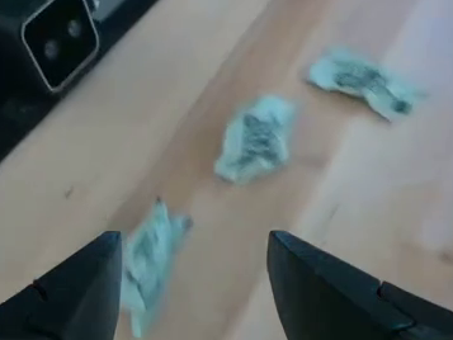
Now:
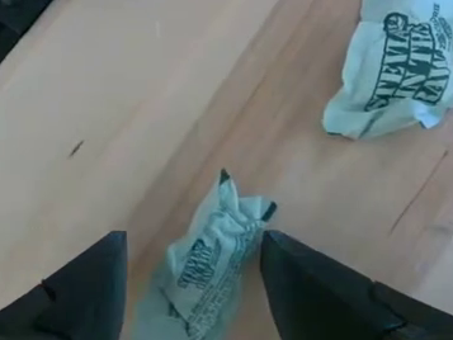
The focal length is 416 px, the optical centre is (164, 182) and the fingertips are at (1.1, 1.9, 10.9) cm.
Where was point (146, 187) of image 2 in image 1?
[113, 214]
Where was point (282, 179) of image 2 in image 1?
[194, 204]
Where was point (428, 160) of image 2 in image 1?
[275, 190]
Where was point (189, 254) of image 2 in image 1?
[140, 244]
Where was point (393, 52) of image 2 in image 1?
[250, 135]
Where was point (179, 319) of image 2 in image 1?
[134, 281]
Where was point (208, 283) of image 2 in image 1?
[152, 260]
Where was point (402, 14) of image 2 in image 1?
[254, 117]
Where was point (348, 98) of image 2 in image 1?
[227, 159]
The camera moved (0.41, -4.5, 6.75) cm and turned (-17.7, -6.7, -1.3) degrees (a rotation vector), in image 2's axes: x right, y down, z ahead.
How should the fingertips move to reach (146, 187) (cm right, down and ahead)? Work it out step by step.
Match in image 1: (113, 214)
Lens distortion: small
Without the rotation = (113, 214) rotated by (17.7, 6.7, 1.3) degrees = (162, 83)
Parallax in y = 83 − 187 = -104 px
Pixels from centre = 83 − 182 = -99 px
Depth = (focal length × move down − pixels from centre × move ahead) / parallax = (416 × (-4.5) − (-99) × 6.75) / (-104) = (-1872 − (-668.25)) / (-104) = -1203.75 / (-104) = 11.6 cm
Right of the camera = (x − centre x) × depth / focal length = (146 − 164) × 11.6 / 416 = -0.5 cm
Down from the camera = (y − centre y) × depth / focal length = (187 − 182) × 11.6 / 416 = 0.1 cm
From the fingertips = (right, down, depth) − fingertips = (-0.5, 0.1, 11.6) − (1.1, 1.9, 10.9) = (-1.6, -1.8, 0.7) cm
Between the fingers? maybe
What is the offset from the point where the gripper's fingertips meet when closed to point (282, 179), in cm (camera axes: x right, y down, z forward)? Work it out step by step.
Match in image 1: (194, 204)
Lens distortion: small
Without the rotation = (194, 204) rotated by (17.7, 6.7, 1.3) degrees = (247, 74)
Parallax in y = 74 − 179 = -105 px
Pixels from centre = 74 − 182 = -108 px
Depth = (focal length × move down − pixels from centre × move ahead) / parallax = (416 × (-4.5) − (-108) × 6.75) / (-105) = (-1872 − (-729)) / (-105) = -1143 / (-105) = 10.9 cm
Right of the camera = (x − centre x) × depth / focal length = (282 − 164) × 10.9 / 416 = 3.1 cm
Down from the camera = (y − centre y) × depth / focal length = (179 − 182) × 10.9 / 416 = -0.1 cm
From the fingertips = (right, down, depth) − fingertips = (3.1, -0.1, 10.9) − (1.1, 1.9, 10.9) = (2.0, -2.0, 0.0) cm
Between the fingers? no
